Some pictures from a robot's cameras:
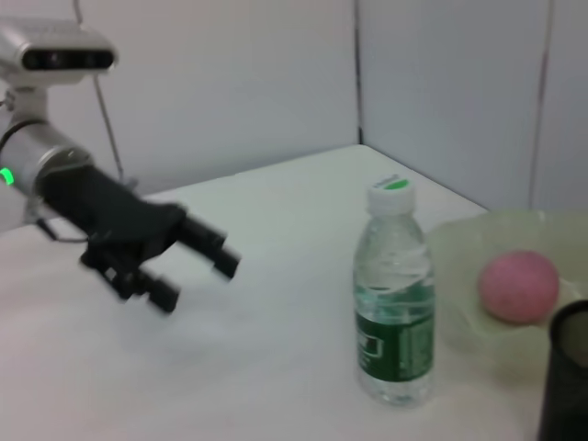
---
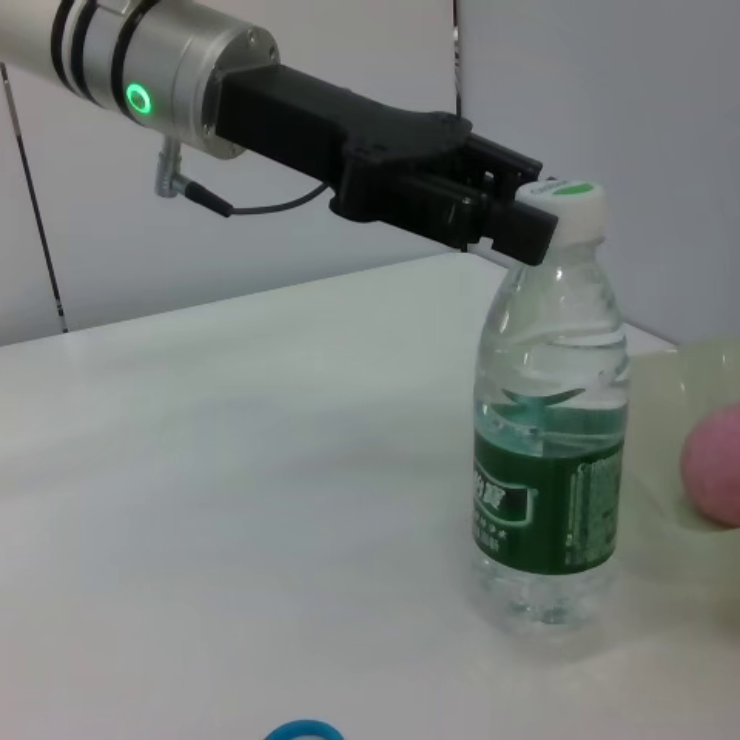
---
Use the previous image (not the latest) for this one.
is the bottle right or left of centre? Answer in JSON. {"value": "right"}
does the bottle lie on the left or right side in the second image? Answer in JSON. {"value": "right"}
